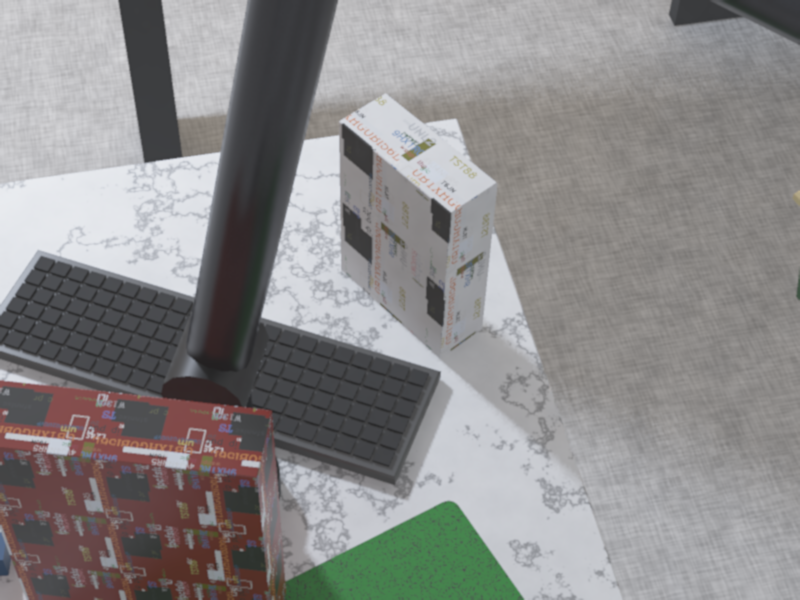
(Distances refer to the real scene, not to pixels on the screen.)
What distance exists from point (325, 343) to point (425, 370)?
10.1 cm

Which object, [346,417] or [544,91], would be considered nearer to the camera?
[346,417]

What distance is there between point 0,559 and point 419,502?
37.1 cm

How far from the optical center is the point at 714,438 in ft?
7.710

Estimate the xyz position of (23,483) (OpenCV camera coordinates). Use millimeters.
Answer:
(-275, 134, 1095)

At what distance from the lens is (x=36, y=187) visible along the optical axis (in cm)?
159.4

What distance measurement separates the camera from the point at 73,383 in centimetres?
143.6

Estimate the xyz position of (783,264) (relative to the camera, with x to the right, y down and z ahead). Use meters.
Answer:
(0.660, -0.061, 2.578)

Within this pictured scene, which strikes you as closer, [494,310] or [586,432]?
[494,310]

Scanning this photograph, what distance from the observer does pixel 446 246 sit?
1333mm

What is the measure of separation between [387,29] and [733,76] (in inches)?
26.57

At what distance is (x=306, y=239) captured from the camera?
5.106 ft

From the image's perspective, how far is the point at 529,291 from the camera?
2528 mm

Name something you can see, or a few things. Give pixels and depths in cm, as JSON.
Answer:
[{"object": "box", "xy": [415, 223], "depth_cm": 135.5}]

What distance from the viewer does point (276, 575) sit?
122.0 cm

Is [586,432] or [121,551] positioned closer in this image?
[121,551]

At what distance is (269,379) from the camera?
1423 mm

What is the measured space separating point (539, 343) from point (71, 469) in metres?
1.465
